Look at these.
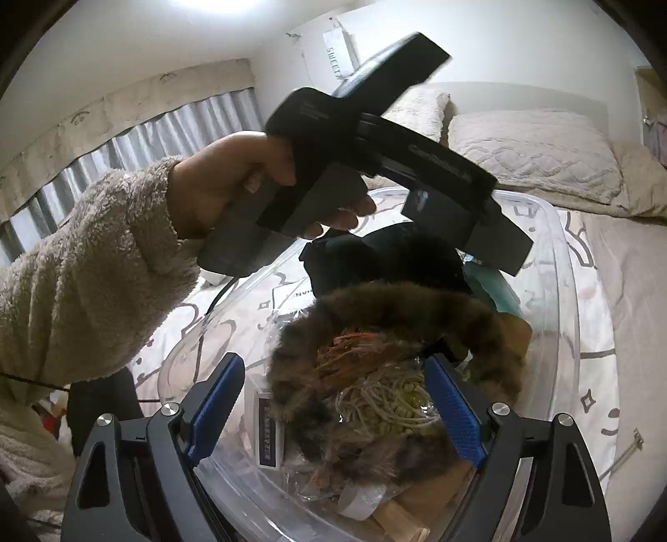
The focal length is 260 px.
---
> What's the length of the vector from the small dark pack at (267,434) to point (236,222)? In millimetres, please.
140
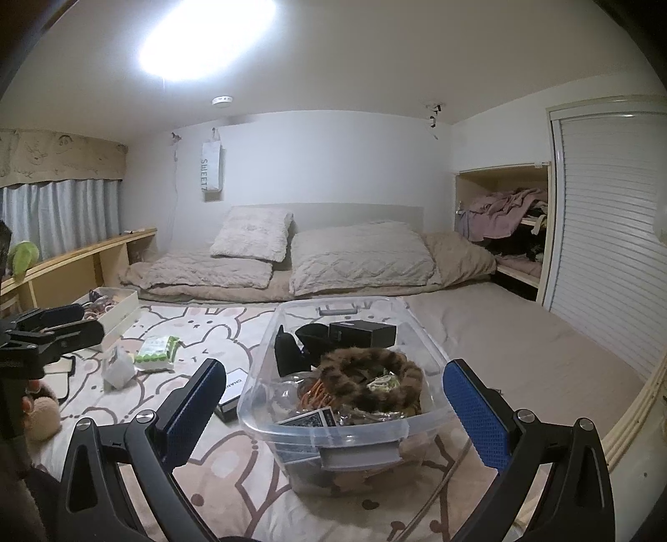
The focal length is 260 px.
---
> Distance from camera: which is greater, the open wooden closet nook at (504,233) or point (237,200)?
point (237,200)
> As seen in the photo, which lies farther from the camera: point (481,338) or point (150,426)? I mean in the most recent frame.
point (481,338)
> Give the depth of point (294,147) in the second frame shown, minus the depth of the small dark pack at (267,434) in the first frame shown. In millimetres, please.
1168
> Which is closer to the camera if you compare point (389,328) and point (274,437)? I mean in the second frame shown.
point (274,437)
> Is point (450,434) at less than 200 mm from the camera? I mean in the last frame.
no
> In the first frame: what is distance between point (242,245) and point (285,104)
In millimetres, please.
92
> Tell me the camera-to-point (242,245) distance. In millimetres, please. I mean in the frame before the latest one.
157
